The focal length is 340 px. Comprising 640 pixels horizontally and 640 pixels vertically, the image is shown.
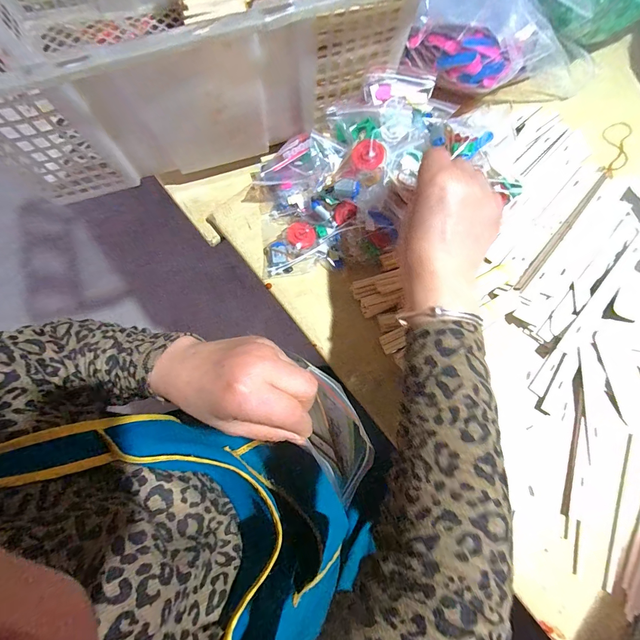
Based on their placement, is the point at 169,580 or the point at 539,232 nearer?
the point at 169,580

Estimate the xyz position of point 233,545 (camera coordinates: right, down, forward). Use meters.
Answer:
(-0.071, 0.186, 0.278)

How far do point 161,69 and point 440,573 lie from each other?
414 mm

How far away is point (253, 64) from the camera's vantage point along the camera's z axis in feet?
1.037

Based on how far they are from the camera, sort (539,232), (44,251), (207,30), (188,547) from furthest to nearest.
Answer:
(44,251), (539,232), (207,30), (188,547)

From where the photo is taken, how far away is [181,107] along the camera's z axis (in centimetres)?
33.4

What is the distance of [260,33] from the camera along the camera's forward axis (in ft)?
0.930

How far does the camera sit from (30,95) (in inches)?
10.68

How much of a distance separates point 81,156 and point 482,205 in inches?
15.36

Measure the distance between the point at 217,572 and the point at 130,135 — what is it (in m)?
0.408

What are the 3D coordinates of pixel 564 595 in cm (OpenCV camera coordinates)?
(23.0, 25.9, 31.8)

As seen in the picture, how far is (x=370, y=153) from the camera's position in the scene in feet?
1.154

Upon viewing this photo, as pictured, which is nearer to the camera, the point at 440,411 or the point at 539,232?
the point at 440,411

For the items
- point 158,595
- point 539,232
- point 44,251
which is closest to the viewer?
point 158,595

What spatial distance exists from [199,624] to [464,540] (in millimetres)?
178

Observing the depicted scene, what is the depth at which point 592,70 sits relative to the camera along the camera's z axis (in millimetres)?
468

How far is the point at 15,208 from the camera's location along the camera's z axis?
1208 millimetres

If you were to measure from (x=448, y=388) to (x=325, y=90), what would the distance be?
1.125 feet

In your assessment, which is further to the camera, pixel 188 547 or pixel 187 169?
pixel 187 169

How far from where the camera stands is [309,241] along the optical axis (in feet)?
1.302

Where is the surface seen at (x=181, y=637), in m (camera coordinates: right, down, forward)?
(-0.085, 0.195, 0.208)

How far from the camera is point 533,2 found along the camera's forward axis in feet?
1.259

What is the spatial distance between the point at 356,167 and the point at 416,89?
127 mm
